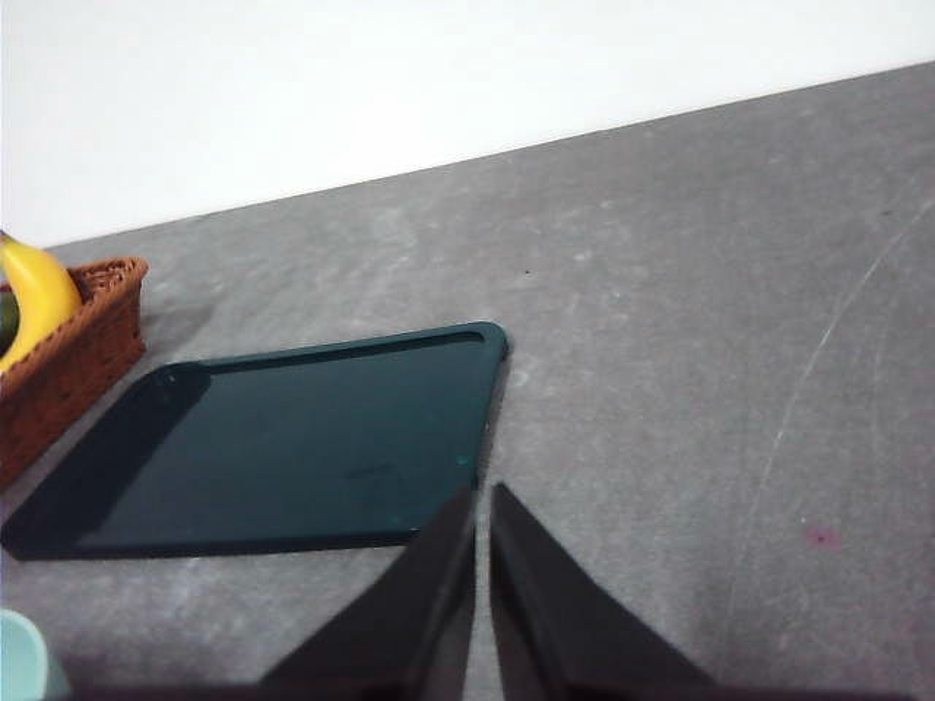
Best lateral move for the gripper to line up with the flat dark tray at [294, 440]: left.
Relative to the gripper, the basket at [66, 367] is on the left.
